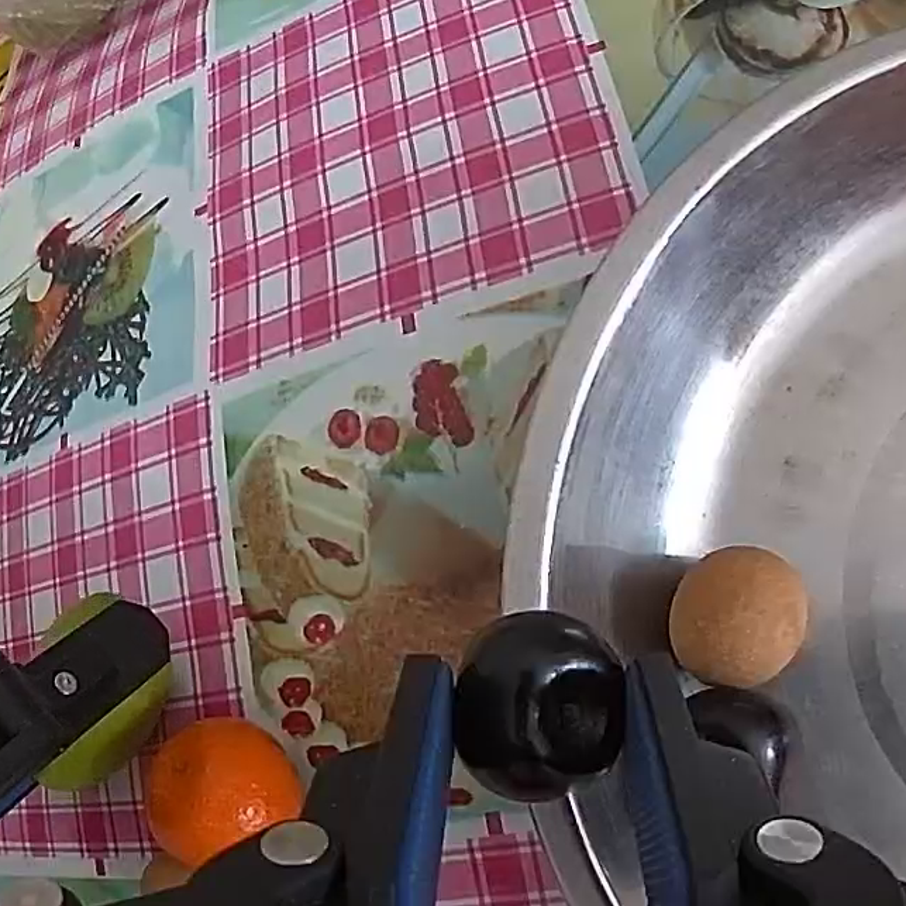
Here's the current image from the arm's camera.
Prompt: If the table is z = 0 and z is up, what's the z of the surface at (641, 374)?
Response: 0.023 meters

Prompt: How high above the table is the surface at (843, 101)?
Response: 0.031 meters

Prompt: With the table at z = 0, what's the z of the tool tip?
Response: 0.051 meters

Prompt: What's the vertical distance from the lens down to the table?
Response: 0.179 meters

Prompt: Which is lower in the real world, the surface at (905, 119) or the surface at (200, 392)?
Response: the surface at (200, 392)

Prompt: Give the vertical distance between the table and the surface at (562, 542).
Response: 0.029 meters

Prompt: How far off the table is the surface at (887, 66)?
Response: 0.033 meters

